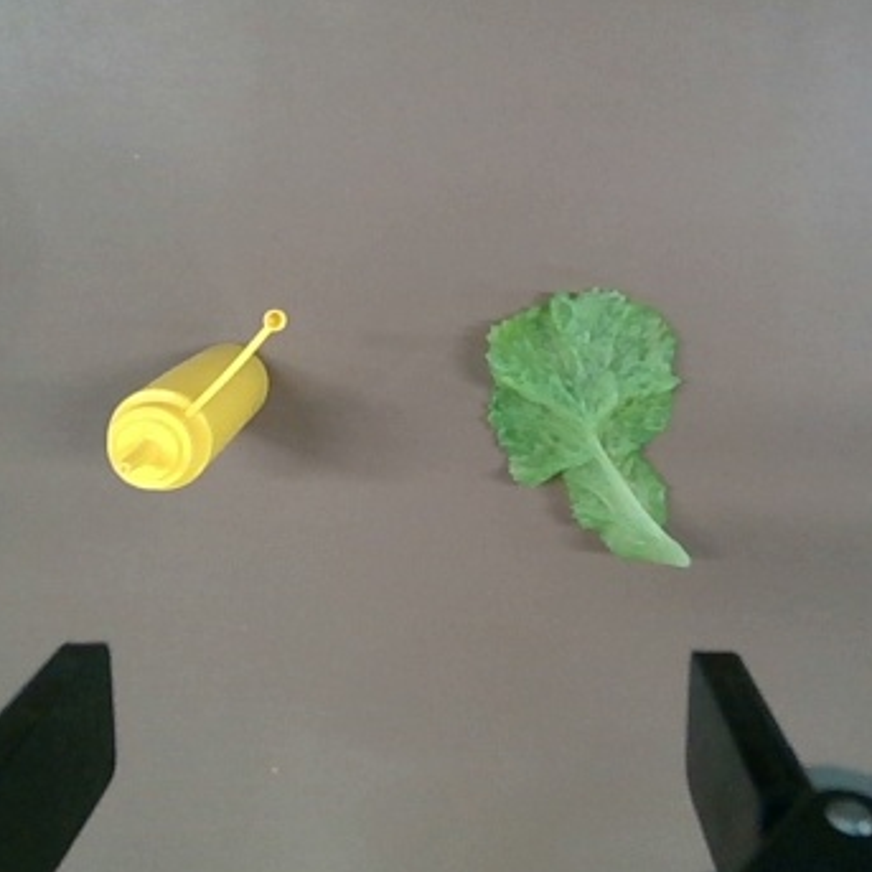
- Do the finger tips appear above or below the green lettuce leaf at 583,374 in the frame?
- Below.
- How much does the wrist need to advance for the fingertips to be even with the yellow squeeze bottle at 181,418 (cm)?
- ~27.4 cm.
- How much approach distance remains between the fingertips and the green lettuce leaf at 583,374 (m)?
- ~0.402 m.
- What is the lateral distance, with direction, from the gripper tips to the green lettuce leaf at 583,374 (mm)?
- Right by 77 mm.
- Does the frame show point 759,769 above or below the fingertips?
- Below.
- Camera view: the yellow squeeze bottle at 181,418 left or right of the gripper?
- Left.
